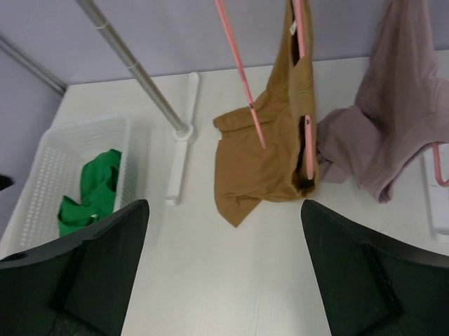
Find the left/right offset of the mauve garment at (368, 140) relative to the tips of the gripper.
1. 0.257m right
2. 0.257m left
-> 1.
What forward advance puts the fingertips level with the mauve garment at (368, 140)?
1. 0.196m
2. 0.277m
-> 2.
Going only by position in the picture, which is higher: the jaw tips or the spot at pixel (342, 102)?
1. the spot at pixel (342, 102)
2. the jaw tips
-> 1.
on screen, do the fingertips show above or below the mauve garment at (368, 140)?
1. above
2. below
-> 2.
